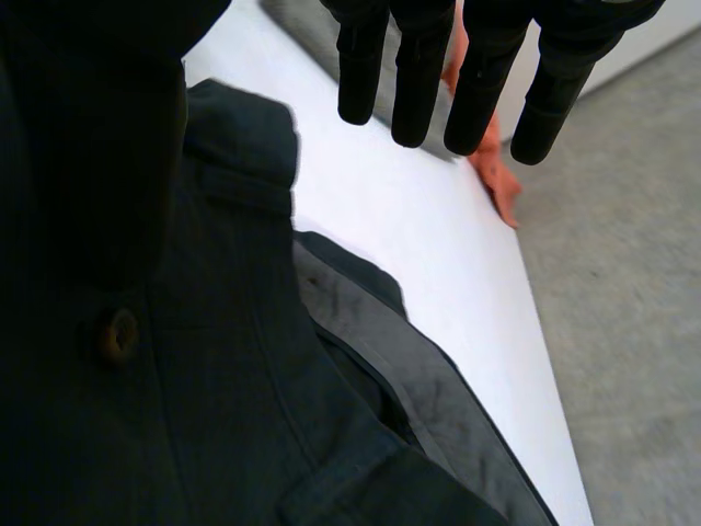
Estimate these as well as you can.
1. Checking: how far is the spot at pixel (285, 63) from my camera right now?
The camera is 416 millimetres from the spot at pixel (285, 63).
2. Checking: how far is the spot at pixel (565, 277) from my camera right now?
The camera is 696 millimetres from the spot at pixel (565, 277).
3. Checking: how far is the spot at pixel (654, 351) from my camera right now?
The camera is 566 millimetres from the spot at pixel (654, 351).
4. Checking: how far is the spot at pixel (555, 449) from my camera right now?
The camera is 531 millimetres from the spot at pixel (555, 449).
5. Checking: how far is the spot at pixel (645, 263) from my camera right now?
The camera is 619 millimetres from the spot at pixel (645, 263).
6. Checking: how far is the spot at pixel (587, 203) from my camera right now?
The camera is 725 millimetres from the spot at pixel (587, 203).
